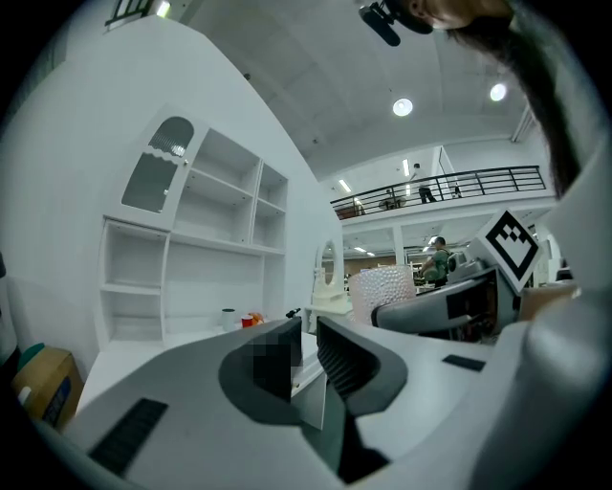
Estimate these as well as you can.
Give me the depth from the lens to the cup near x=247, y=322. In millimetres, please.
approximately 769 millimetres
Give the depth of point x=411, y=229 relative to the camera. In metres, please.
approximately 3.641 metres
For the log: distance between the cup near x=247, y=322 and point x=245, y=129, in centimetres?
approximately 158.1 centimetres
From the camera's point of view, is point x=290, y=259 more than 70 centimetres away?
yes
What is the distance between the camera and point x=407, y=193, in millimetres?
approximately 4062 millimetres
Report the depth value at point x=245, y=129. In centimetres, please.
approximately 107.0 centimetres
